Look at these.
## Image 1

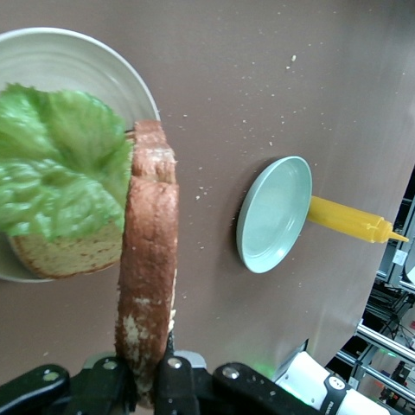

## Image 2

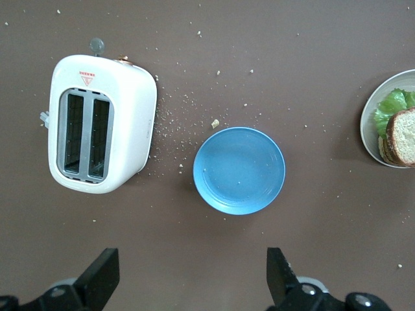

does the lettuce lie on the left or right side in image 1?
Left.
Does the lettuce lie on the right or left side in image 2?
Right.
